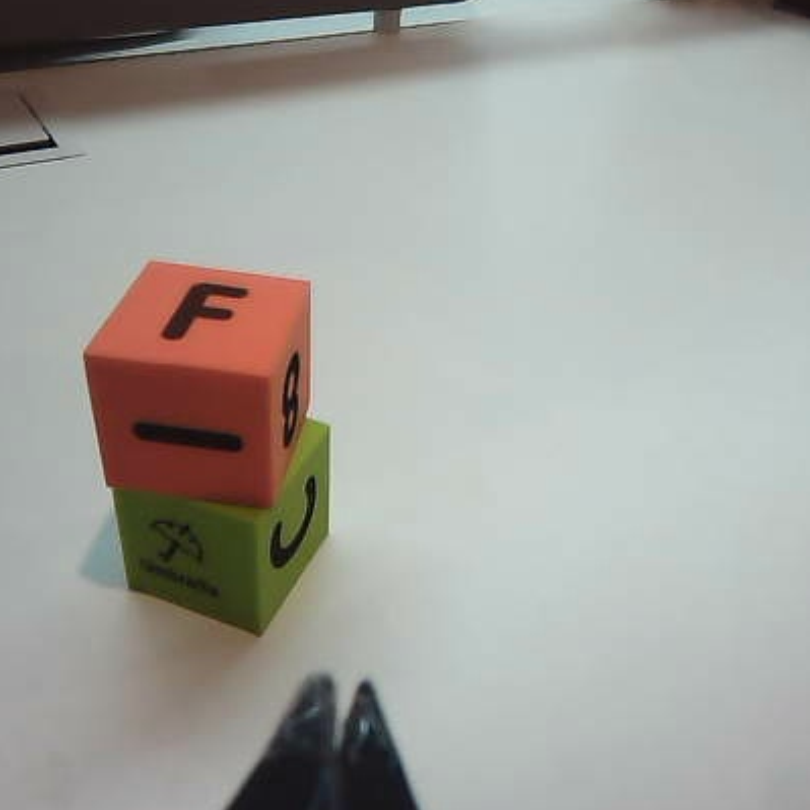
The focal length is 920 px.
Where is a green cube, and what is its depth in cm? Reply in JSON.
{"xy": [228, 563], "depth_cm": 28.4}
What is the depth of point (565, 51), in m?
0.815
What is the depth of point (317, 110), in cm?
66.5
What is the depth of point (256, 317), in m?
0.268
